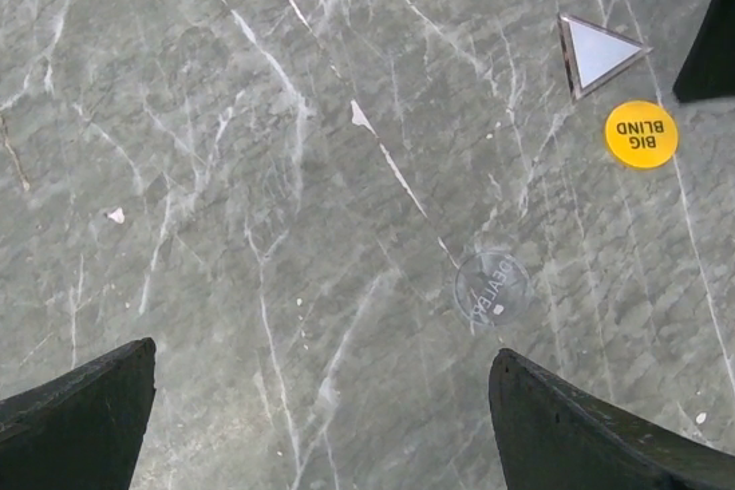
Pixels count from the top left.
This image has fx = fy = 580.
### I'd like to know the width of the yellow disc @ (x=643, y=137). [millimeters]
Somewhere near 50 millimeters.

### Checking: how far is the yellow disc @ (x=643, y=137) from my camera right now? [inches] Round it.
It's 16 inches away.

